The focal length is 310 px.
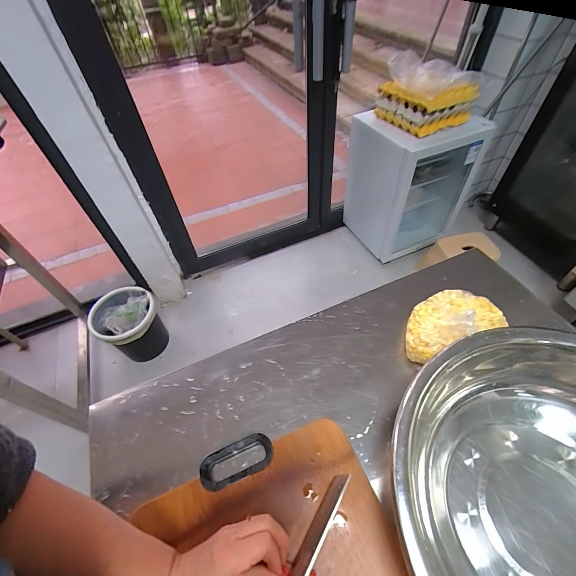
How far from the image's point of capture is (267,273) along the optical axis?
62.00 inches

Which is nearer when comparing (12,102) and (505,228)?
(12,102)

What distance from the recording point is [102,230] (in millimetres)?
1217

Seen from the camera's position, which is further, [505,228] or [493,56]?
[505,228]

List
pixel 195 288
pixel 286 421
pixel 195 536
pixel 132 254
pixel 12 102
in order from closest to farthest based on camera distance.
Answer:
pixel 195 536 < pixel 286 421 < pixel 12 102 < pixel 132 254 < pixel 195 288

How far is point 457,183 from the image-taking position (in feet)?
5.097

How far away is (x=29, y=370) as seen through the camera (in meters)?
1.434

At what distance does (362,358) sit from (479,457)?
0.200 metres

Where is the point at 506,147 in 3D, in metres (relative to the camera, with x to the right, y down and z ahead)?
(1.219, -0.785, 1.711)

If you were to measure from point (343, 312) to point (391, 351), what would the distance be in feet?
0.354

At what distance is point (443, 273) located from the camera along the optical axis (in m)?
0.616

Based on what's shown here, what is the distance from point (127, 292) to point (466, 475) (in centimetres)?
132.1

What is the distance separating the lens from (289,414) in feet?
1.515

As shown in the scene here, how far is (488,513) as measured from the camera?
380mm

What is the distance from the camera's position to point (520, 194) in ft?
5.108

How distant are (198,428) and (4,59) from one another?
1229 mm

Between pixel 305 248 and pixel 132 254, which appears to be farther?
pixel 305 248

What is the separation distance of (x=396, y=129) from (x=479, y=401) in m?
1.246

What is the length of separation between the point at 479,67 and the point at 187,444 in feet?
6.114

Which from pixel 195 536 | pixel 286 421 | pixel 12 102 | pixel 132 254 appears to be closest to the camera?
pixel 195 536

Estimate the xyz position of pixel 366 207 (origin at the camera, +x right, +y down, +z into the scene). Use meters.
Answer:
(0.414, -0.427, 1.620)

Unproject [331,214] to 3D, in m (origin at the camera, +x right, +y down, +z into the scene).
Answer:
(0.264, -0.442, 1.853)

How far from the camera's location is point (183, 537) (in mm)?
360
